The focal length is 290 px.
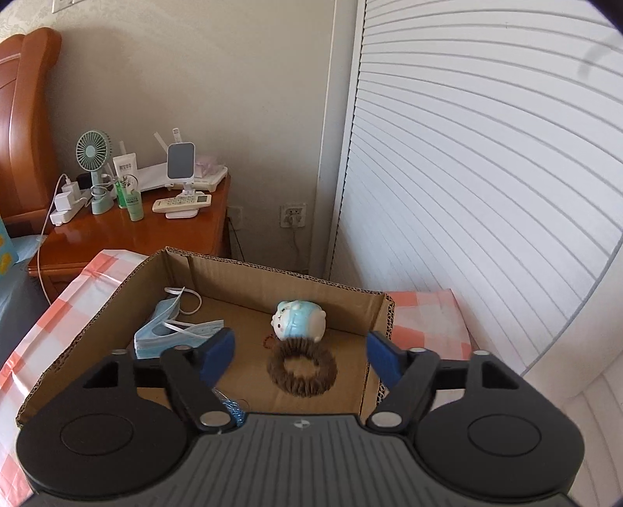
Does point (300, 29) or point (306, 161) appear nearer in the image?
point (300, 29)

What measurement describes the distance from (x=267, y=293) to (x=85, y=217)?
0.619 meters

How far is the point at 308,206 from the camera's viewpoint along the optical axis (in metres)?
0.944

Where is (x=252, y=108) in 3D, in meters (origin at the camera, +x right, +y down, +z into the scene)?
(-0.135, -0.442, 0.712)

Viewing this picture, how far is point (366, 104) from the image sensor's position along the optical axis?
60.5 cm

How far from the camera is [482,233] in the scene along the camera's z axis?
0.302 metres

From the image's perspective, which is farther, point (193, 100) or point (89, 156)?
point (193, 100)

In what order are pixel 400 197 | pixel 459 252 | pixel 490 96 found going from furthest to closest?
pixel 400 197 → pixel 459 252 → pixel 490 96

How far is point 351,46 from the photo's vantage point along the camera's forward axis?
605 mm

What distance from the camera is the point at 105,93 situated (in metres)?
0.573

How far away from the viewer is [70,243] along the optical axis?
1.664 ft

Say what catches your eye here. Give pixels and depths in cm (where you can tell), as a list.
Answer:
- small blue-and-white plush toy (299,321): 25.4 cm
- brown scrunchie (303,367)
- cardboard box (273,275): 28.0 cm

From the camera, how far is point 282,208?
93.4 centimetres

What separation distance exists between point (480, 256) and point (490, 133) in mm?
150

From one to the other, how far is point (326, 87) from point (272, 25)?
0.788ft

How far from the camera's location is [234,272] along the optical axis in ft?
0.952

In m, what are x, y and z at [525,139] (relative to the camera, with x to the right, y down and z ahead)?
(0.228, -0.131, 0.208)

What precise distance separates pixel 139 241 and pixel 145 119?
0.412 meters
